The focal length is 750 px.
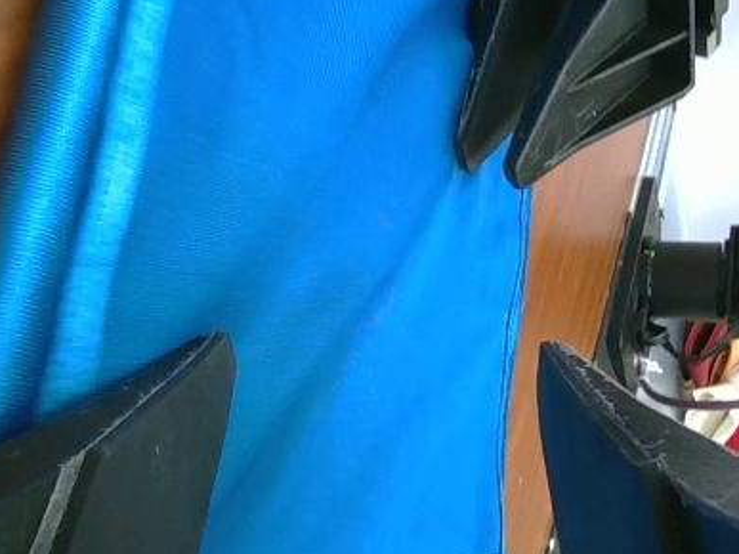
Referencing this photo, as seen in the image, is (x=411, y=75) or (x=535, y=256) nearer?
(x=411, y=75)

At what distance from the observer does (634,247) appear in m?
0.561

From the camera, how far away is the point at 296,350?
7.12 inches

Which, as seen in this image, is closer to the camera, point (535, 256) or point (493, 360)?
point (493, 360)

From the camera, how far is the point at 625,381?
529 mm

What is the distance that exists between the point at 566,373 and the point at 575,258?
32.4 cm

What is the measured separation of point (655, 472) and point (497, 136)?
0.655 feet

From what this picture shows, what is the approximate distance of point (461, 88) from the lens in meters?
0.259

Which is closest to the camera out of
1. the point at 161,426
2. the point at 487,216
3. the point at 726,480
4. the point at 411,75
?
the point at 726,480

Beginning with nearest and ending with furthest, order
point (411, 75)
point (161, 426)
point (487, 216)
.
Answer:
point (161, 426), point (411, 75), point (487, 216)

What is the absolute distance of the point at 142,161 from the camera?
0.135 m

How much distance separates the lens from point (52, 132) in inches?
4.56

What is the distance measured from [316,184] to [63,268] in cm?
7.7

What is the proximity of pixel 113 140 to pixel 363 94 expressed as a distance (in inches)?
3.67

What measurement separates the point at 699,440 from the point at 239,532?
0.346 feet

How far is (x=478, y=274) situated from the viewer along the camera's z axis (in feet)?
0.929

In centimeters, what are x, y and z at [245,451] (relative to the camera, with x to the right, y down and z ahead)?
(-2.6, 3.8, 16.5)

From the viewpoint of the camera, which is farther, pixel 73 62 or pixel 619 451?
pixel 73 62

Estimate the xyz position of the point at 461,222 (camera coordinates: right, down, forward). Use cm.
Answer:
(3.3, -2.0, 26.6)

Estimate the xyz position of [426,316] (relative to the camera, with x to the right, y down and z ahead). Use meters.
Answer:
(0.019, 0.013, 0.245)

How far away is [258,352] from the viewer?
6.61 inches

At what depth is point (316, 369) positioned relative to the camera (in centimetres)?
18.9

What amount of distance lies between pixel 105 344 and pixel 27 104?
0.042 metres
